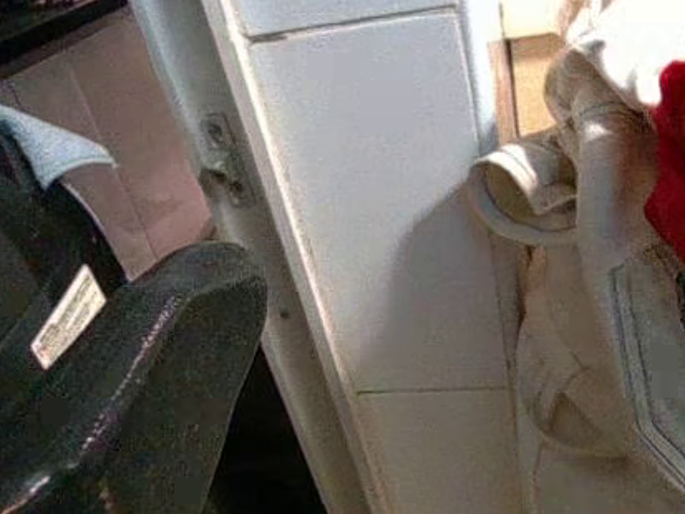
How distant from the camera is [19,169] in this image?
31.7cm

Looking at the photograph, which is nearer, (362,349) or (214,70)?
(214,70)

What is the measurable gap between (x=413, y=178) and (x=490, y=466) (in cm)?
24.6

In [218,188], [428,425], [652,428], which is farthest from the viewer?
[428,425]

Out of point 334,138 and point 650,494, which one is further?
point 334,138

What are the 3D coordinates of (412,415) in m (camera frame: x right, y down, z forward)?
(0.051, 0.116, 0.489)

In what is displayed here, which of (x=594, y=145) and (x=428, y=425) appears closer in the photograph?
(x=594, y=145)

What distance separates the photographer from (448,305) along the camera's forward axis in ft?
1.409

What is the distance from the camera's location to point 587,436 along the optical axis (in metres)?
0.349

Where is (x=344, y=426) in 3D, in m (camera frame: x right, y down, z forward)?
(0.003, 0.125, 0.497)

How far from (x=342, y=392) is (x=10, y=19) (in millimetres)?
992

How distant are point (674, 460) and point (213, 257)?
0.240 meters

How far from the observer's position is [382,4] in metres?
0.333

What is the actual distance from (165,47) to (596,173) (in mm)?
229

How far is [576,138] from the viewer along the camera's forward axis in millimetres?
324

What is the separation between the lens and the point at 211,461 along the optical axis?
0.291 feet

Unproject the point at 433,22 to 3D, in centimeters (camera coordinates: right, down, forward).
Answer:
(4.7, -12.0, 33.4)

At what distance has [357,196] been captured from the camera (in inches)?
15.62

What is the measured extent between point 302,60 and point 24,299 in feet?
0.577

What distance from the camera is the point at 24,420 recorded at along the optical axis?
0.207ft

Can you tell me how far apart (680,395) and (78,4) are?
1190mm

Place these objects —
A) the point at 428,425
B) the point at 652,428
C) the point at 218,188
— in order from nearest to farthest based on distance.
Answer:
1. the point at 652,428
2. the point at 218,188
3. the point at 428,425

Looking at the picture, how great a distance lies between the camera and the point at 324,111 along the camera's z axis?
37.0cm
